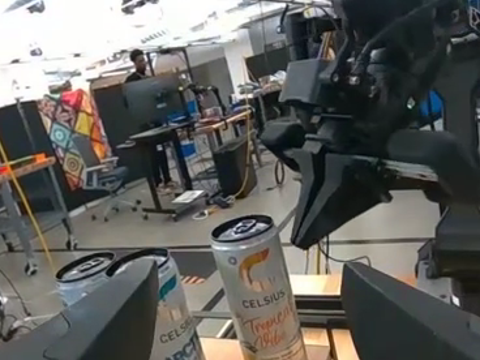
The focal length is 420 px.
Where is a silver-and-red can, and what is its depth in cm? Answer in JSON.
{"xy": [248, 251], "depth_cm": 34.3}
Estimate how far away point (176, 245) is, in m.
3.563
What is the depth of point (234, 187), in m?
4.436
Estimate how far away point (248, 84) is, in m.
5.228
